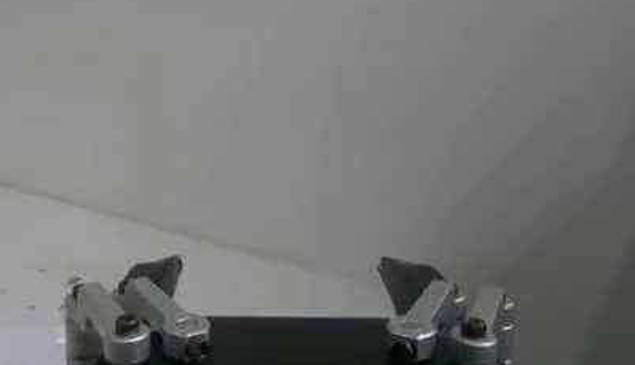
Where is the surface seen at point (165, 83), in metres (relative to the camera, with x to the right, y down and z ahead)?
(-0.158, -0.102, 0.528)

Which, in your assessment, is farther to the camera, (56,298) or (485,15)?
(485,15)

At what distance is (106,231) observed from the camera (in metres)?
0.522

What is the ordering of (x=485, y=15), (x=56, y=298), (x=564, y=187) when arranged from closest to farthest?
(x=56, y=298) < (x=485, y=15) < (x=564, y=187)

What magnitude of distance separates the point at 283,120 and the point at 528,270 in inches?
11.72

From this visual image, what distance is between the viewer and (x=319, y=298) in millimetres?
521

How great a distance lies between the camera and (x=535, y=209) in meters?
0.562

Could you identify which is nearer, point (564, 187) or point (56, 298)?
point (56, 298)

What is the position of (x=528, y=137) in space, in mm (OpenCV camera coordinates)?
(205, -45, 542)

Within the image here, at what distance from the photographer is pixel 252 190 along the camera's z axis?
0.558 metres

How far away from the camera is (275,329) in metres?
0.169

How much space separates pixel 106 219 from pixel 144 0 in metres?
0.233

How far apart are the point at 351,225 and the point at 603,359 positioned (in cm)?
30.2

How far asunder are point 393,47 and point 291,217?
0.203 m

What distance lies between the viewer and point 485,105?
1.750 ft

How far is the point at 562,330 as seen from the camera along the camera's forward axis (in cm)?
59.7

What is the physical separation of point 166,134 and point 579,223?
0.431 m

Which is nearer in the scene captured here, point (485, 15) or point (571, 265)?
point (485, 15)

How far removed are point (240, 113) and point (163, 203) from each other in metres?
0.130

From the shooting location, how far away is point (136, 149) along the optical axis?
0.547 m

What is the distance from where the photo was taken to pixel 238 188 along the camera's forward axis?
558 millimetres

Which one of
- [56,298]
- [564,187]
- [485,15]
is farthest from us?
[564,187]

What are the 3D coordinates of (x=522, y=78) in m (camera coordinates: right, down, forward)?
(0.194, -0.101, 0.526)
